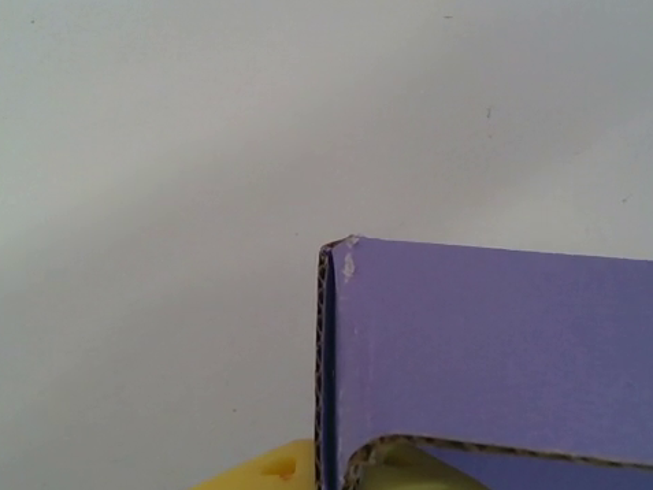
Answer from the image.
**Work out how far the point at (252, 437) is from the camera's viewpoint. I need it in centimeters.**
Approx. 15.8 centimeters

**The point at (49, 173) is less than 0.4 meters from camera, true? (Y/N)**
Y

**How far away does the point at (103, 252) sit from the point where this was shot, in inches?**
Approx. 7.8 inches

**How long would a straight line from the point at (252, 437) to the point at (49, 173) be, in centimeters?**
Approx. 14.2 centimeters

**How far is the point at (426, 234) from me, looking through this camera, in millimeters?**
Approx. 215 millimeters

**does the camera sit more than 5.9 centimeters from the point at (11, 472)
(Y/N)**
Y

